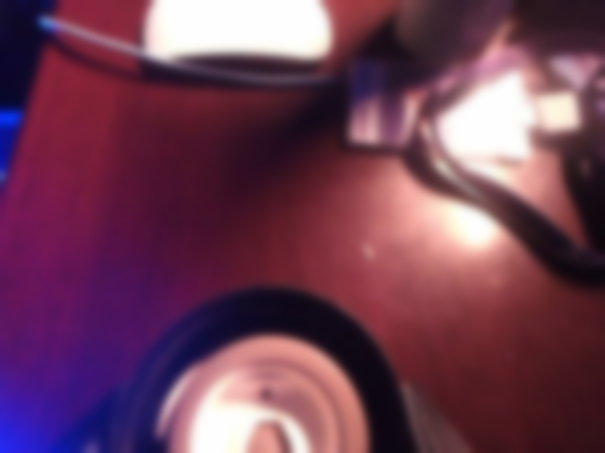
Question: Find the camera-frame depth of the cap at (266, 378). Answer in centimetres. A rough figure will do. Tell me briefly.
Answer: Roughly 9 cm from the viewpoint.

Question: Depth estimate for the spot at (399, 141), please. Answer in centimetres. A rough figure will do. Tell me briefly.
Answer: That's 25 cm.

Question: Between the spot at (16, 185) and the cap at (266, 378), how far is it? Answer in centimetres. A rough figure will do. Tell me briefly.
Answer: My estimate is 20 cm.

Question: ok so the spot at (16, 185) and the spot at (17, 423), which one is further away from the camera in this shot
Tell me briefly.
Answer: The spot at (16, 185) sits farther back.

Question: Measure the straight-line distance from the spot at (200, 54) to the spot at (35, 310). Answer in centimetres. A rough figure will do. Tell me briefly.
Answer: I get 16 cm.

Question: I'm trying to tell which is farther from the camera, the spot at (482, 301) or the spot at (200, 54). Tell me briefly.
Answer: The more distant is the spot at (200, 54).

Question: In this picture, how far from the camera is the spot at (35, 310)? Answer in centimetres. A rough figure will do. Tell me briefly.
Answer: Estimated at 20 cm.

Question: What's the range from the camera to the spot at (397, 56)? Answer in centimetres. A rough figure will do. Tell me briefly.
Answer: Somewhere near 28 cm.

